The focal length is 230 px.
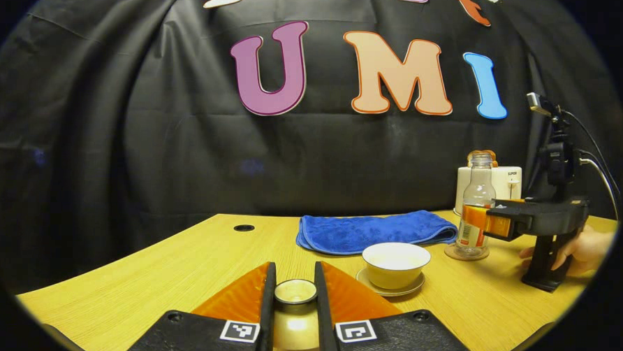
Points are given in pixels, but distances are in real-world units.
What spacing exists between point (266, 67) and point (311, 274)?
60.0cm

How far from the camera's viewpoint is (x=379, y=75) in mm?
569

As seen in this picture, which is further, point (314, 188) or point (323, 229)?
point (314, 188)

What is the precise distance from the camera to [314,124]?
0.618m

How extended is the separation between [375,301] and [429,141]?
62.9 centimetres

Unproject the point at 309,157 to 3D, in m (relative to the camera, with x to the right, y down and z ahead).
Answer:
(-0.005, -0.057, 0.643)

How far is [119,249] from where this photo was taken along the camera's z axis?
1.495 ft

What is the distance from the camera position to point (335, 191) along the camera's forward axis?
2.176 feet

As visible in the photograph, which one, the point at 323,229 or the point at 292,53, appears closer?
the point at 323,229

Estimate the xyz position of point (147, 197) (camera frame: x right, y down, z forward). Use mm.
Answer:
(-481, 79, 533)

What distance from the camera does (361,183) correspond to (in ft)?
2.130

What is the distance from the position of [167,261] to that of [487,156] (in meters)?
0.552

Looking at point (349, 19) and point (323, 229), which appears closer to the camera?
point (323, 229)

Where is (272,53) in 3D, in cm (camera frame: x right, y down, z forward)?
(-11.0, -39.8, 55.6)

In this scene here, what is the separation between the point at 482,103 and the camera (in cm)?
56.2

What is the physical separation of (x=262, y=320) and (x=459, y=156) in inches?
28.80

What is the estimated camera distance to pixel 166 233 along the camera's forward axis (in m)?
0.581

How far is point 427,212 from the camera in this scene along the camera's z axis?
508 millimetres

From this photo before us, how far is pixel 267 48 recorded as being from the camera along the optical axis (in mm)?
555

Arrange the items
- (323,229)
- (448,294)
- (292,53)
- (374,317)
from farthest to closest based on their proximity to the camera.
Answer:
(292,53) → (323,229) → (448,294) → (374,317)

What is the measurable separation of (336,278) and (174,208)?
646mm

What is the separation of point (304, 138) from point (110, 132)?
565 mm

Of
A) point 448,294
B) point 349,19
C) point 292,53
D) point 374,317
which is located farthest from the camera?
point 349,19
